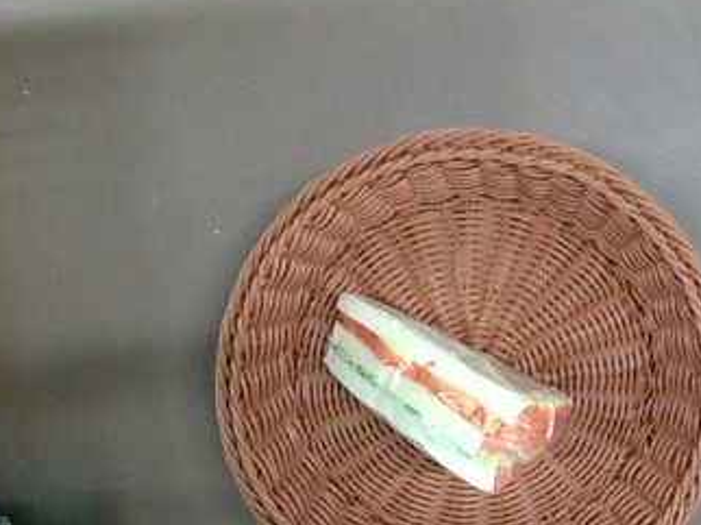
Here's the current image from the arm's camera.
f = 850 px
1. For this image, is the sandwich @ (447, 391) less than 40 inches away from the camera? (yes/no)
Yes.
2. Between pixel (425, 336) and the basket @ (641, 269), what's the distance?
Roughly 5.4 inches.
3. I need to know: is pixel (425, 336) nearer the camera than pixel (162, 164) is? (yes/no)
Yes.
4. I'd like the distance from the camera to the basket @ (641, 269).
Roughly 18.9 inches.
5. Work out how far pixel (271, 438) is from the camera's viewpoint.
Roughly 19.9 inches.
